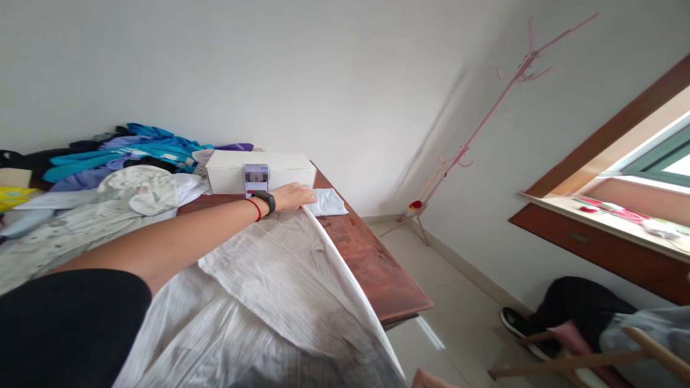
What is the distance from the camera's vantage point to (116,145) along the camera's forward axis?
544mm

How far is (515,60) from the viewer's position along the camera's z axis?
3.565ft

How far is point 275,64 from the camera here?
3.288ft

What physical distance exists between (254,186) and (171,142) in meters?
0.468

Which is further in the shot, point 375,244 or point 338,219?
point 338,219

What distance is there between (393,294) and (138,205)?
61.7 cm

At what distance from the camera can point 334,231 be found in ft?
1.708

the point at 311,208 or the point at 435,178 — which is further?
the point at 435,178

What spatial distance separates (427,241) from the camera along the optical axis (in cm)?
166.9

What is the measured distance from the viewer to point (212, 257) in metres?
0.353

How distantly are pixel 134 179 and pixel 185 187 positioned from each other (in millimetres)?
140

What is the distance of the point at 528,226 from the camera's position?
1.154 meters

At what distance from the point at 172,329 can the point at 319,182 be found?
0.674 metres

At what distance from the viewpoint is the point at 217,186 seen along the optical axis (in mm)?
550

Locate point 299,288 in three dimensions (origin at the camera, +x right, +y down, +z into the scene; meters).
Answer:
(-0.083, 0.228, 0.327)

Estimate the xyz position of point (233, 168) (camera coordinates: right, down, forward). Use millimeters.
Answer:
(-337, -103, 530)

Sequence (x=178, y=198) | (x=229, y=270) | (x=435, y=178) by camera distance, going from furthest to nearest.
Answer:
(x=435, y=178) → (x=178, y=198) → (x=229, y=270)

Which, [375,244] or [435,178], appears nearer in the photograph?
[375,244]

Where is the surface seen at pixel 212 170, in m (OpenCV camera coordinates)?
(-0.399, -0.093, 0.519)

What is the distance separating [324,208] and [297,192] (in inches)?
6.40

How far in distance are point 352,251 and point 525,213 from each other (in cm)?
118.5

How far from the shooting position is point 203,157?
2.013 ft

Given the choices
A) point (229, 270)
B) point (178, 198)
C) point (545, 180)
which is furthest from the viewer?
point (545, 180)
